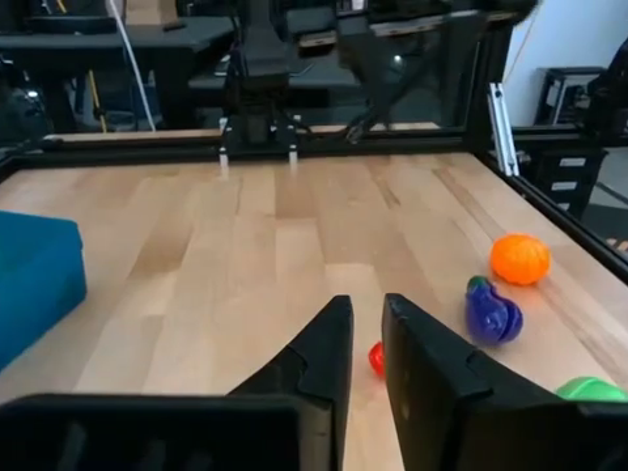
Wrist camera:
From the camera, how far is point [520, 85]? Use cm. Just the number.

334

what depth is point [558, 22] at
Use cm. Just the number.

310

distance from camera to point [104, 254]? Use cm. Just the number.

45

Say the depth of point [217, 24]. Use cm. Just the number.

110

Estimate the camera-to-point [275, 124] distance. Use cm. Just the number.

69

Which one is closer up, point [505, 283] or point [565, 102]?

point [505, 283]

